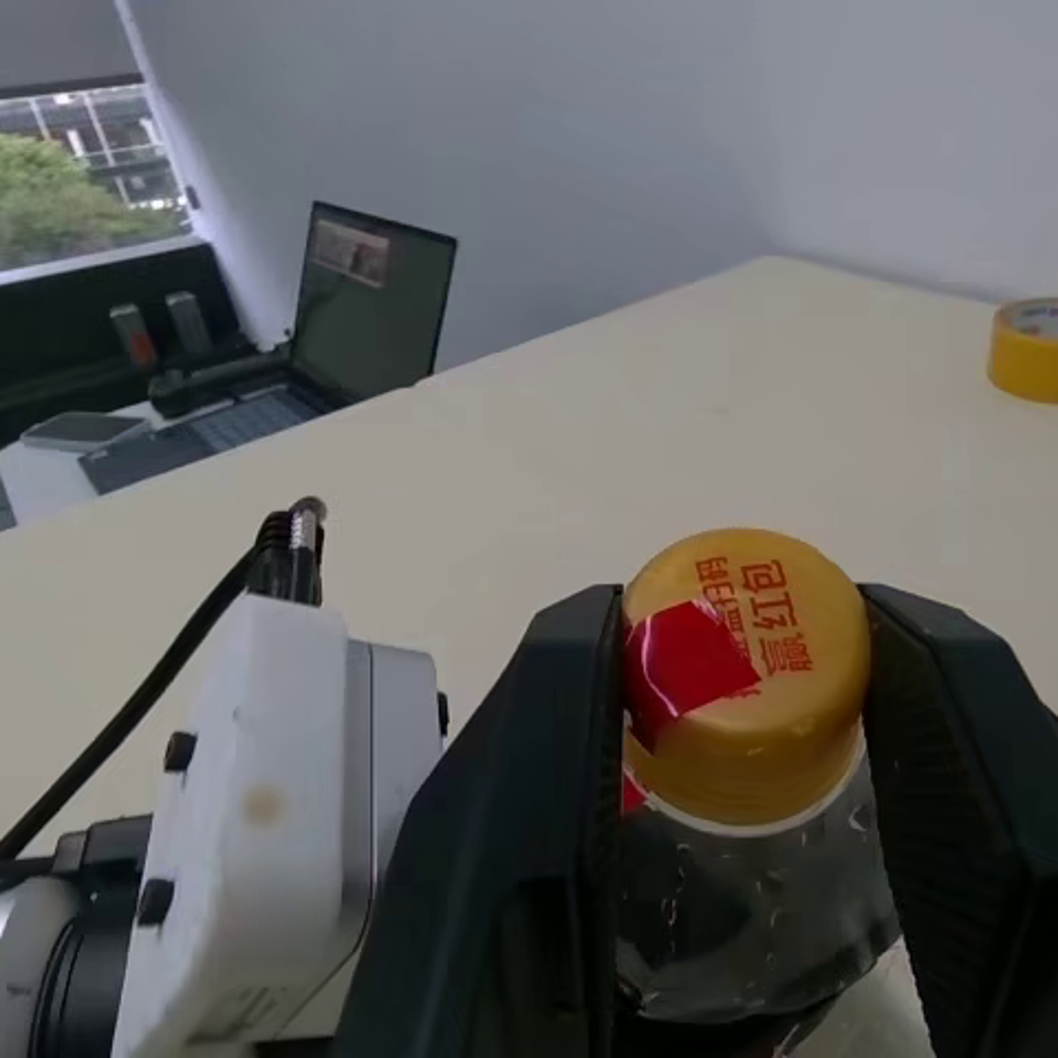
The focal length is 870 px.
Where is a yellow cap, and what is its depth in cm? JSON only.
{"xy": [759, 754], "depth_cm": 8.4}
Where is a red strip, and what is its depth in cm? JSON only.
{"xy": [686, 662], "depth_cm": 8.7}
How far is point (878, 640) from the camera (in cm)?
8.8
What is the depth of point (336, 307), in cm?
94.9
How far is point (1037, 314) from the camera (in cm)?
56.8
